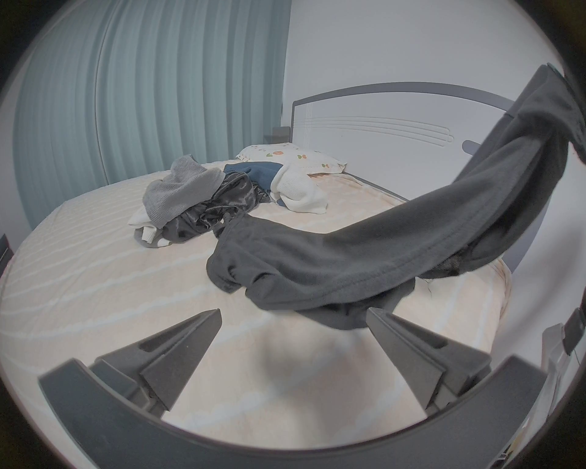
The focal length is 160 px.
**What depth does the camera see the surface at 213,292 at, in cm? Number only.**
20.0

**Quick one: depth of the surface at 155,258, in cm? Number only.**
23.5

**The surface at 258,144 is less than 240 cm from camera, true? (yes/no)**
yes

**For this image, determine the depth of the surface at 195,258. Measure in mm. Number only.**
249

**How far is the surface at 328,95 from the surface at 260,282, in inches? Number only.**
39.4

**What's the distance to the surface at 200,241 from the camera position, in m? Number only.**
0.288

